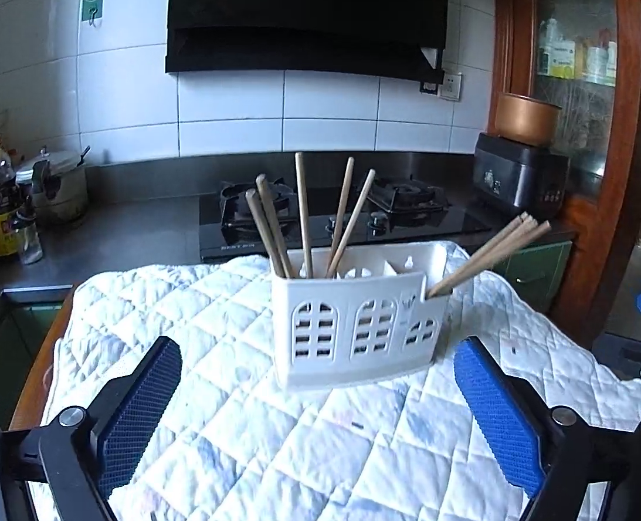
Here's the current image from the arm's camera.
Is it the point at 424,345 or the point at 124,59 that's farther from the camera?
point at 124,59

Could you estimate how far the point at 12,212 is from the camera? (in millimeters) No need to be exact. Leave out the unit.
581

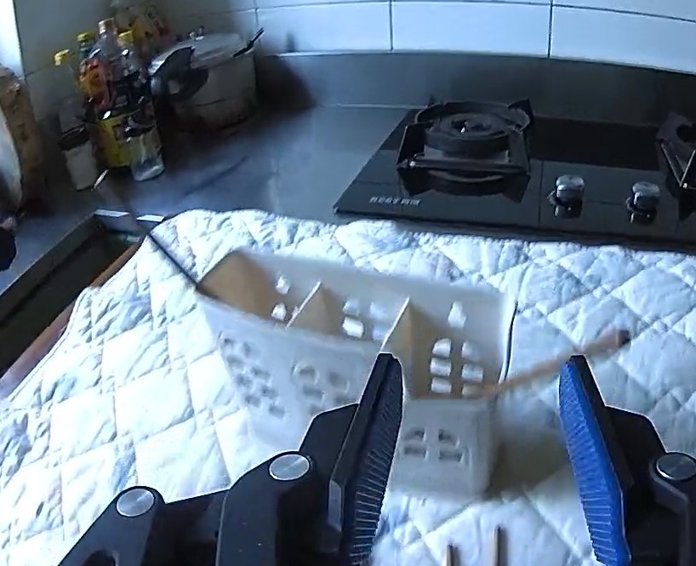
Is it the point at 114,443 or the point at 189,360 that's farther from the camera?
point at 189,360

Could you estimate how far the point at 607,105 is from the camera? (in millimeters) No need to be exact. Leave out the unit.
892

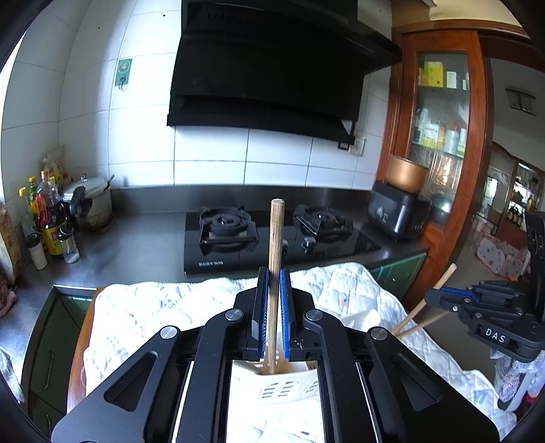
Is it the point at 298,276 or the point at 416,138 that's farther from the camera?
point at 416,138

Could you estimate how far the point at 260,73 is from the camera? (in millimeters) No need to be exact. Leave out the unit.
697

